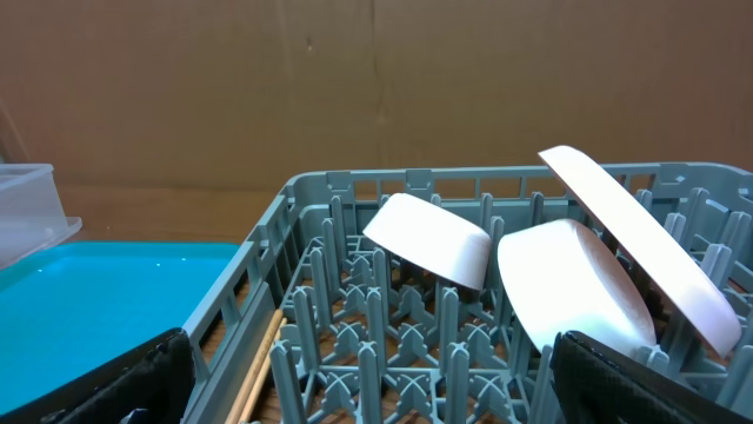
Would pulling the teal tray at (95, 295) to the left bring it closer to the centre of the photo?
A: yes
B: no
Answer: B: no
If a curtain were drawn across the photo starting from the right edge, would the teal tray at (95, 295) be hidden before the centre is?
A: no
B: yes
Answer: A: no
